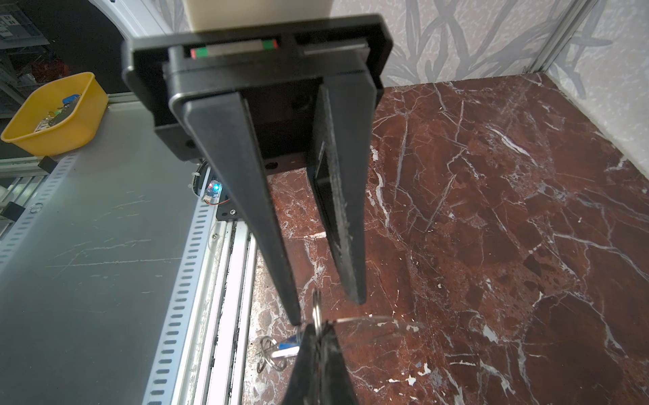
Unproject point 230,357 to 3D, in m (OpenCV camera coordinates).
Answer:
(-0.120, 0.201, 0.320)

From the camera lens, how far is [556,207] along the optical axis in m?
0.395

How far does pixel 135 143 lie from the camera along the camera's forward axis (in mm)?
561

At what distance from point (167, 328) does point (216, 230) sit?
15.6 centimetres

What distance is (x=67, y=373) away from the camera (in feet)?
1.062

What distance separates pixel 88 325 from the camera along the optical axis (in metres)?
0.354

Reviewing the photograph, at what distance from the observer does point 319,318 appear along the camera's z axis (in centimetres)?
9.4

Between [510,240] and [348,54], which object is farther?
[510,240]

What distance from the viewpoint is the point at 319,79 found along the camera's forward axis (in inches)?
3.25

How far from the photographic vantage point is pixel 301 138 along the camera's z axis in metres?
0.122

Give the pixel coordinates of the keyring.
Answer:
(316, 310)

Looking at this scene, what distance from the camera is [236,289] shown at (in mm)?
366

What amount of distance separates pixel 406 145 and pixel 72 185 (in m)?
0.737

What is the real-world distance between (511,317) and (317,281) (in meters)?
0.275

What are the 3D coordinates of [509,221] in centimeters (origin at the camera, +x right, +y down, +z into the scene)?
(32.9, 2.8, 38.8)

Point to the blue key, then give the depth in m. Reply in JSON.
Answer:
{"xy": [288, 346], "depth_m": 0.313}

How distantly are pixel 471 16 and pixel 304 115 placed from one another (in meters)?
0.692

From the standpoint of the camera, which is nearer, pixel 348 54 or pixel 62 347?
pixel 348 54

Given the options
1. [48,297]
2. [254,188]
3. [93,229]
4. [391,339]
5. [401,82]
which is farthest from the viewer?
[401,82]
